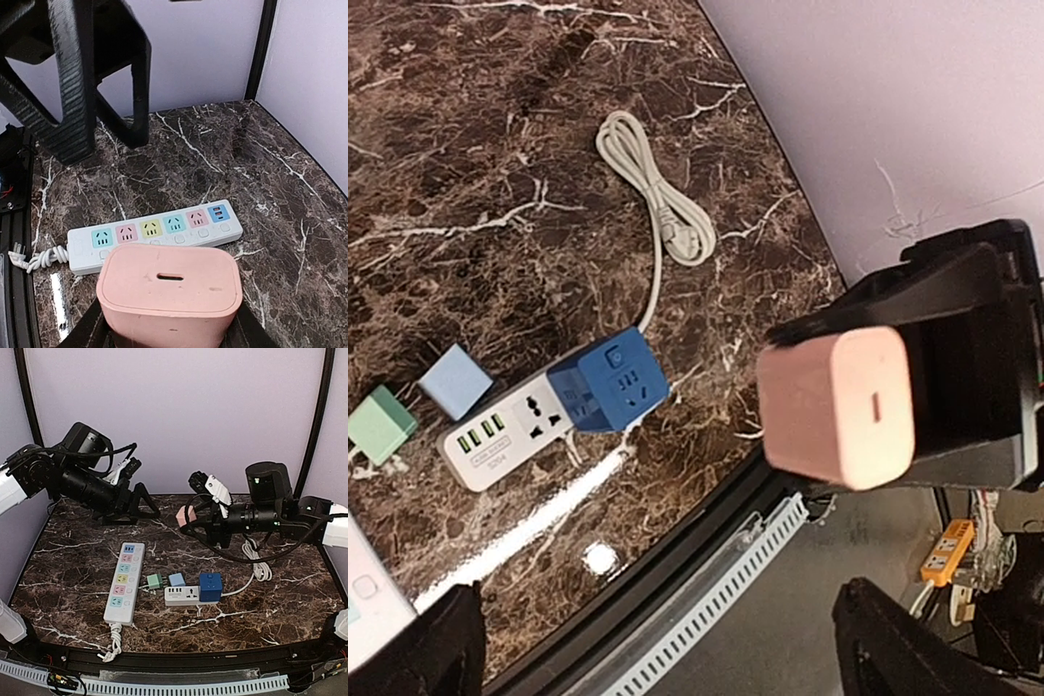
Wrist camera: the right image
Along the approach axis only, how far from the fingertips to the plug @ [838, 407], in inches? 1.7 in ahead.
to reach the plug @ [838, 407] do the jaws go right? Yes.
